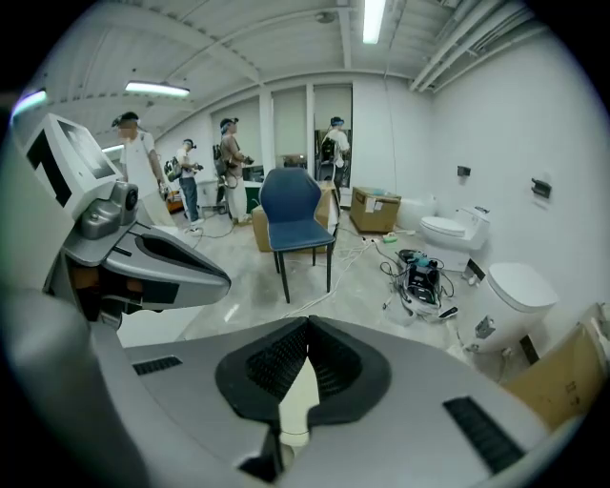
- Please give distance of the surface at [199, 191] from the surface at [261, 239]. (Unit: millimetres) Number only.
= 2956
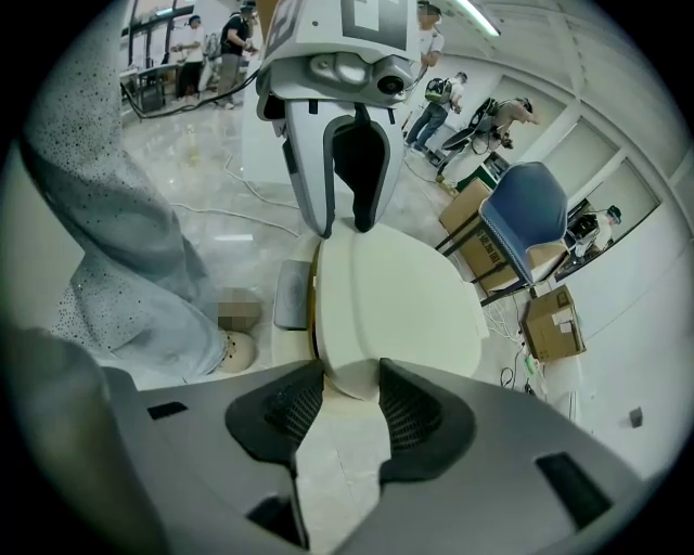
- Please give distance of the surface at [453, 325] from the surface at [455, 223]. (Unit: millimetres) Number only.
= 1331
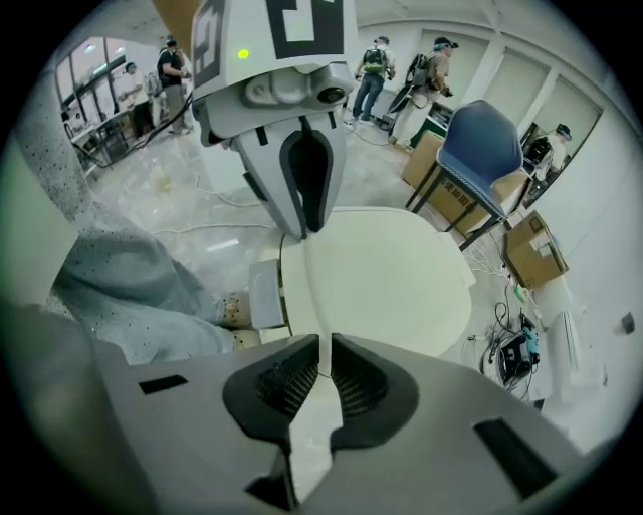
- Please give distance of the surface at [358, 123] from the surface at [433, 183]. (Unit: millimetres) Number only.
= 2615
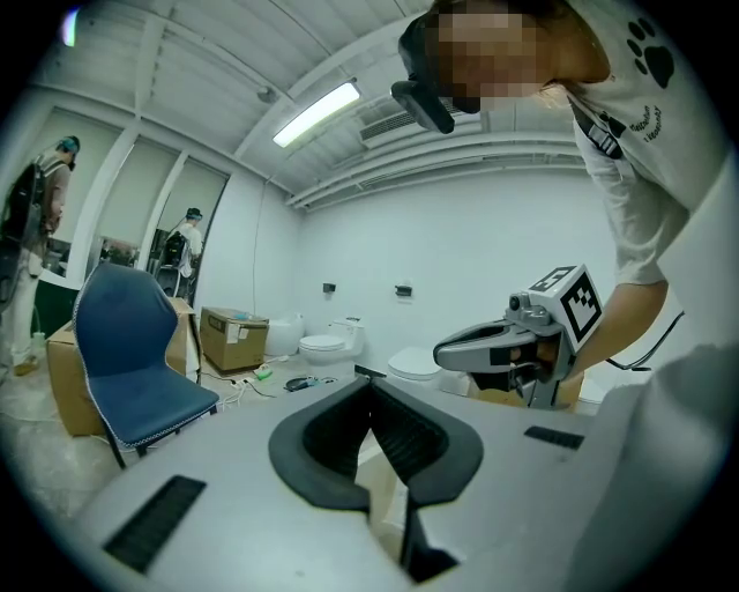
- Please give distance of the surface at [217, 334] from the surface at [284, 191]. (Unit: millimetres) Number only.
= 2753
